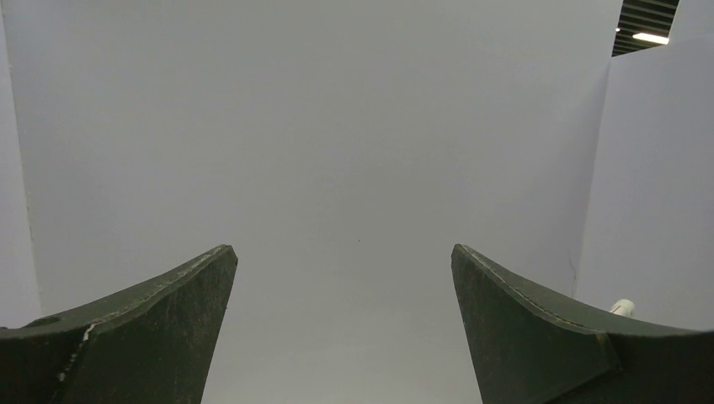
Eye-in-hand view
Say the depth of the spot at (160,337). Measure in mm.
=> Approximately 91 millimetres
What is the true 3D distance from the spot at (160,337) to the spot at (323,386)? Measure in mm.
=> Approximately 804 millimetres
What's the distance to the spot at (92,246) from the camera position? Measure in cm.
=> Approximately 62.3 centimetres
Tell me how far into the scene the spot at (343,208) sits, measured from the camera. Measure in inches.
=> Approximately 28.8 inches
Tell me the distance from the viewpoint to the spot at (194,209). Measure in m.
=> Approximately 0.655 metres
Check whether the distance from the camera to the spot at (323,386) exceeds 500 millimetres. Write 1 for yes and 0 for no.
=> 1
